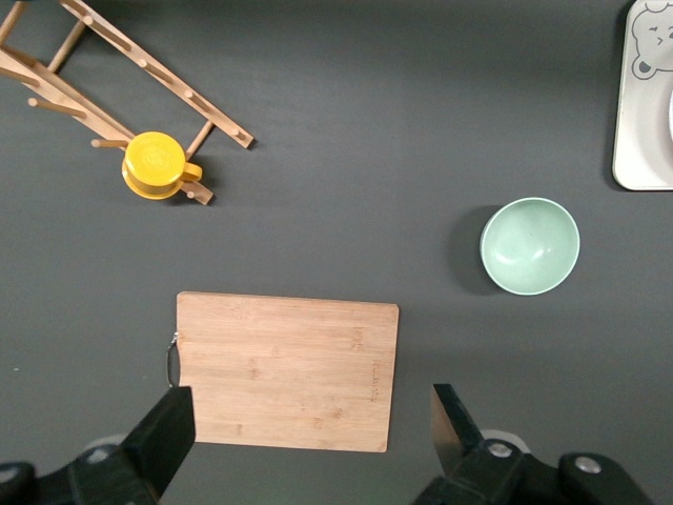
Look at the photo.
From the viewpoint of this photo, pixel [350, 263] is 610 mm away.
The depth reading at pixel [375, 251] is 608 mm.
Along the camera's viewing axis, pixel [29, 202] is 597 mm out.
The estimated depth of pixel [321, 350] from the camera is 617 mm.
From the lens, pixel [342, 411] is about 633 mm away.
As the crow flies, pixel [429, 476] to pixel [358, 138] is 544 mm.
